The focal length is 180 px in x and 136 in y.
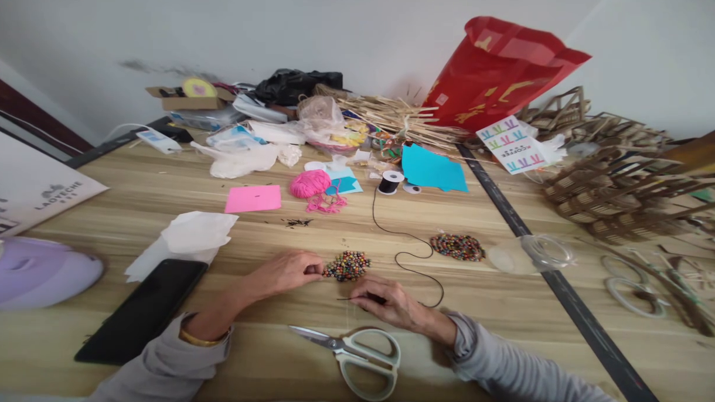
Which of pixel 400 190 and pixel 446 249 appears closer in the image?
pixel 446 249

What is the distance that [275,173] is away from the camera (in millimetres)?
529

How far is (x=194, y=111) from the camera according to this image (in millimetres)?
611

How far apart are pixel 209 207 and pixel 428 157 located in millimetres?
699

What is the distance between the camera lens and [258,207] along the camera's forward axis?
16.85 inches

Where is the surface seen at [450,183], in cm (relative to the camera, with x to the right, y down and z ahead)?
(31.2, -7.9, 62.4)

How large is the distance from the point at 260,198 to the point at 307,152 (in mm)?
298

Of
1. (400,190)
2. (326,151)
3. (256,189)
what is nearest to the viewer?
(256,189)

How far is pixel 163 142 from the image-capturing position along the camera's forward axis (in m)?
0.522

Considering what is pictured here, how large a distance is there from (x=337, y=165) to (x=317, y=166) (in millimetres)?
62

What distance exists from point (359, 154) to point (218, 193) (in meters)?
0.417

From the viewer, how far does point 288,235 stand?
0.378 m

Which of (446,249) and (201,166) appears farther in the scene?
(201,166)

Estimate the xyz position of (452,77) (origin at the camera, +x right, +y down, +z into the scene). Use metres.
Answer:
(0.302, -0.518, 0.614)

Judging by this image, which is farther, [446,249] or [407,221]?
[407,221]

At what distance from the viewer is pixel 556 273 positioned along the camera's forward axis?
0.408 m

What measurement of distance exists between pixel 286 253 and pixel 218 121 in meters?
0.646

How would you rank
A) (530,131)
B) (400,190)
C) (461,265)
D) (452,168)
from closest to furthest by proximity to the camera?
(461,265)
(400,190)
(452,168)
(530,131)

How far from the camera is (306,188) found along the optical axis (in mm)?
436

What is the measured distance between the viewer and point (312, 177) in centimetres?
44.7

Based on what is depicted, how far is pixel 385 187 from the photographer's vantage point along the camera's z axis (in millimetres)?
514

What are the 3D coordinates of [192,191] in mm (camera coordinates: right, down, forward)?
(-412, -32, 442)

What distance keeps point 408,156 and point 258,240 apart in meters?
0.568
